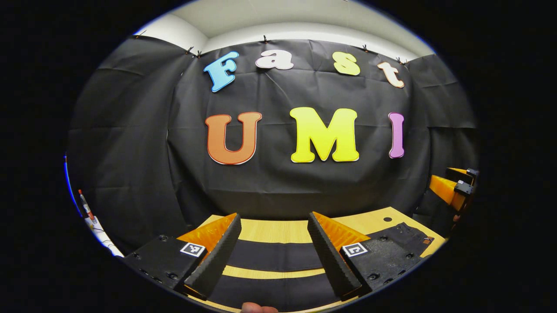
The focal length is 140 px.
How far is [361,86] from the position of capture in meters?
0.631

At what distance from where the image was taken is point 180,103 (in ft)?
2.171

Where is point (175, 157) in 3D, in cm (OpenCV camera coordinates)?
(-63.1, -1.3, 68.5)

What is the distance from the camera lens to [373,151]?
627 mm

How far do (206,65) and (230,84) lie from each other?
35.9 centimetres

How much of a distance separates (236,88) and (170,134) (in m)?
0.517

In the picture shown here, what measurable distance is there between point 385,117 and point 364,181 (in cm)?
45.6

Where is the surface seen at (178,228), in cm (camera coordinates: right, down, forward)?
(-65.7, 52.2, 62.7)

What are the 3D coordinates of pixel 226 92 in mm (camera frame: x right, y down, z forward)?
(-304, -436, 683)

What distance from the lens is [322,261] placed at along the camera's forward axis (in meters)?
0.074

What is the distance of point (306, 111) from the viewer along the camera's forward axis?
648mm

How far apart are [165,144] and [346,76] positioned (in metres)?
1.217

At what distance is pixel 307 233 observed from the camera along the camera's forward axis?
1.673 ft

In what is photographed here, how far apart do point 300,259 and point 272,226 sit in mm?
263

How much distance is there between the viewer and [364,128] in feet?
2.087

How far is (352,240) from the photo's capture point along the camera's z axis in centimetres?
7.6

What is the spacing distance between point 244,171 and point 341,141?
511 millimetres

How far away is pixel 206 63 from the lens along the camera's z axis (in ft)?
2.238
